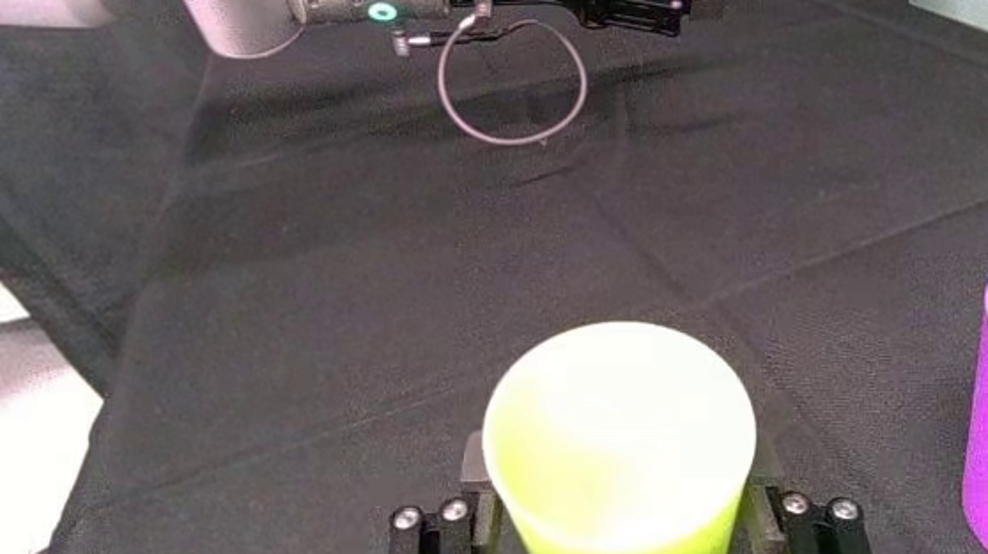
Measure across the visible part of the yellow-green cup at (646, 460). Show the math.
Physical size ≈ 5.8 cm
Edges: (488, 465), (751, 458)
Size in the image = sqrt((751 - 488)^2 + (465 - 458)^2) = 263 px
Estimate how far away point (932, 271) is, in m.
0.312
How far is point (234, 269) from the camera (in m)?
0.376
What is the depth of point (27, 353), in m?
1.131
